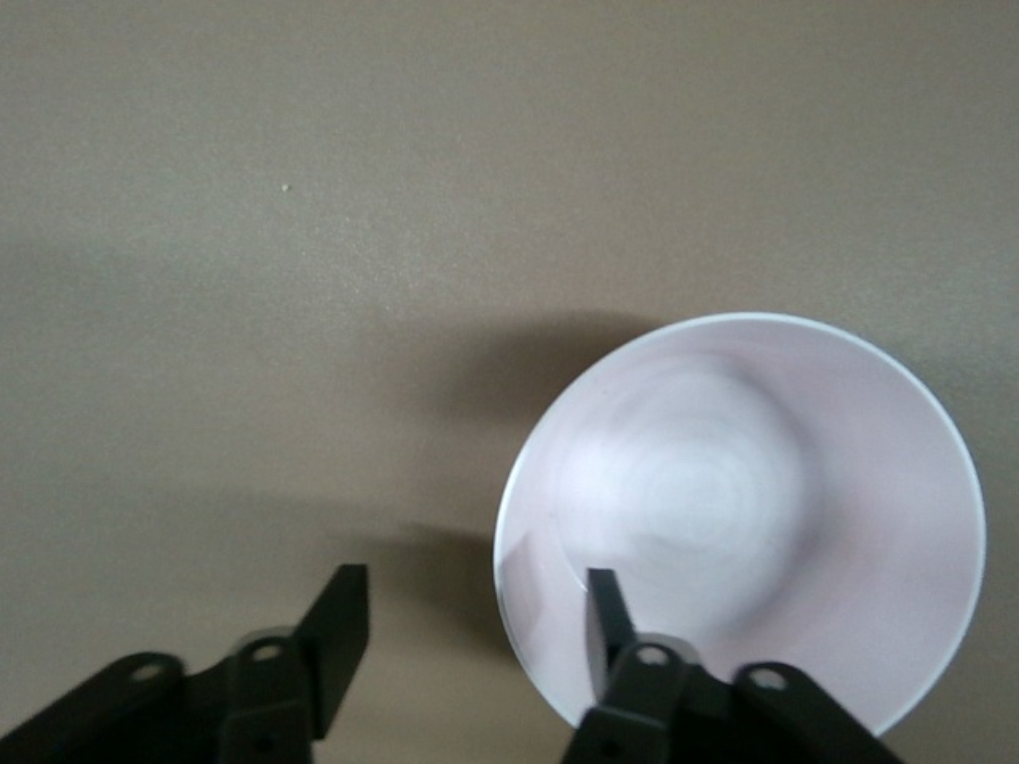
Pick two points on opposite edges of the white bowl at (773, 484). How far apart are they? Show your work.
Actual span ~ 12.2 cm
Edges: (498, 513), (984, 528)
Span in pixels = sqrt((984 - 498)**2 + (528 - 513)**2) = 486 px
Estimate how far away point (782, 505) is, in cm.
18.8
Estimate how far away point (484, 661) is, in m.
0.20
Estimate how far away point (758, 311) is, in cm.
18.9
